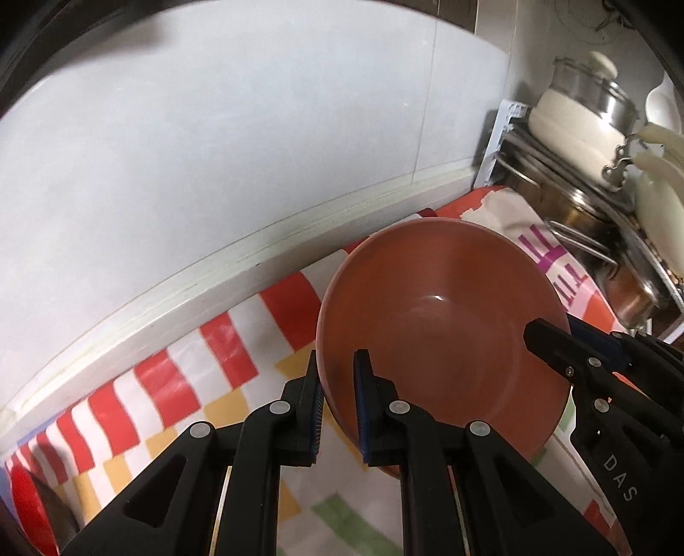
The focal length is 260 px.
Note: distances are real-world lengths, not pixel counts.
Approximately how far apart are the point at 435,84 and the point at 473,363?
236 mm

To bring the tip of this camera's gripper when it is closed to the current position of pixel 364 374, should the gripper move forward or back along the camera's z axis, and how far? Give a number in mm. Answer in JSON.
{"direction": "back", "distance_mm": 36}

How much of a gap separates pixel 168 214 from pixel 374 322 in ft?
0.478

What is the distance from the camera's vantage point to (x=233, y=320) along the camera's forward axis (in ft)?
0.623

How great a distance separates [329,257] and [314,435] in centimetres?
16.8

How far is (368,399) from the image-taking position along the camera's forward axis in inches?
3.17

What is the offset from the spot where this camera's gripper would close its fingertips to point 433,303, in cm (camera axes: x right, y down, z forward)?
(5.9, -2.7, 2.8)

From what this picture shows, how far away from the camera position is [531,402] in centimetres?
9.5

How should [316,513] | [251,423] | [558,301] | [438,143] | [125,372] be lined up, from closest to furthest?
[251,423], [558,301], [316,513], [125,372], [438,143]

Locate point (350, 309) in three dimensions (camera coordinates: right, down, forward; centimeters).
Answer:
(0.6, 0.9, 13.3)

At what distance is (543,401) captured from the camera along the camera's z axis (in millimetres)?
88

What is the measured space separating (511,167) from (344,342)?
304 millimetres

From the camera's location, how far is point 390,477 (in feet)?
0.463

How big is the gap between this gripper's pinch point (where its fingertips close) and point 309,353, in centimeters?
6.9

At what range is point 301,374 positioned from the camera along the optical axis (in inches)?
7.28

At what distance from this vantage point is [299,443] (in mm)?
67

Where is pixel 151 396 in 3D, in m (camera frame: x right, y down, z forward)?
(-0.150, 0.084, 0.158)

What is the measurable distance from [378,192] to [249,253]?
13.4 centimetres

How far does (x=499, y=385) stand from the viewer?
121 millimetres

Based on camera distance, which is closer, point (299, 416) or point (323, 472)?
point (299, 416)

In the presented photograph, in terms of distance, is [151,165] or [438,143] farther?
[438,143]

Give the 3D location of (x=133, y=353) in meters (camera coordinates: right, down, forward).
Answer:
(-0.169, 0.052, 0.163)

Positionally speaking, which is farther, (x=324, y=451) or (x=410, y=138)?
(x=410, y=138)

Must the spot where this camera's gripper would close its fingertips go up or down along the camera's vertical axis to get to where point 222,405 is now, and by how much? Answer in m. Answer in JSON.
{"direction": "down", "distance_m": 0.050}

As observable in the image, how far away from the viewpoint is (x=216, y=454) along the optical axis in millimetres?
62

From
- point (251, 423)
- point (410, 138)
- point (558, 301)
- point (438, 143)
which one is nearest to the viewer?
point (251, 423)

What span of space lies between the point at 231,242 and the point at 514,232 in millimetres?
326
